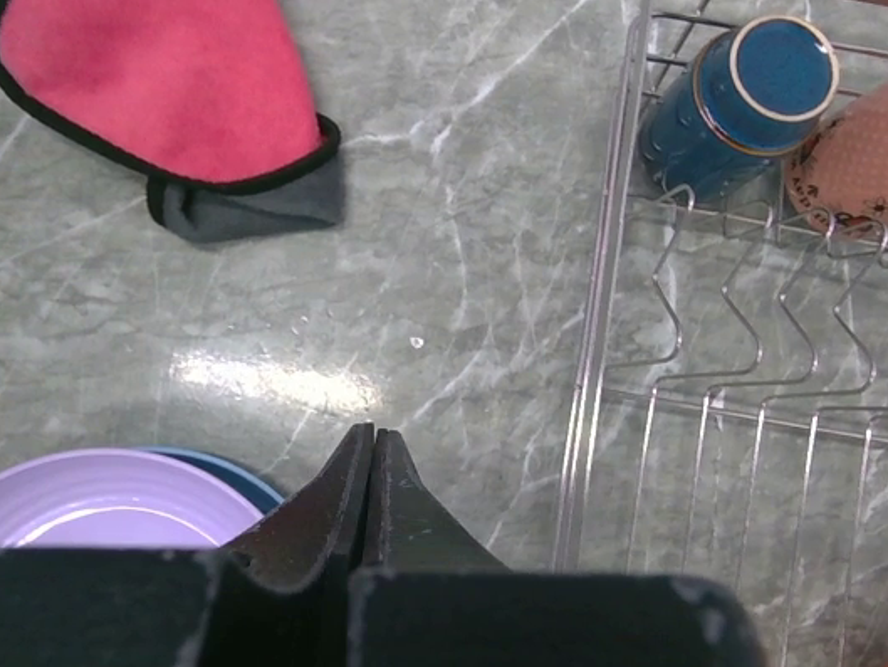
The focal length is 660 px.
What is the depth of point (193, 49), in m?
0.353
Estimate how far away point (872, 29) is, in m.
0.406
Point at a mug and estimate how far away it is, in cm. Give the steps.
Position in the image: (756, 91)
Edge pixels: (693, 62), (784, 154)
Span in the image = sqrt((784 - 693)^2 + (154 - 62)^2) = 129 px
Physical span: about 5.9 cm
Depth = focal length * physical span / span in the image = 660 * 5.9 / 129 = 30.2 cm
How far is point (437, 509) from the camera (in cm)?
9.7
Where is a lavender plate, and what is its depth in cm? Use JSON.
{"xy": [84, 498], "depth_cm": 30.9}
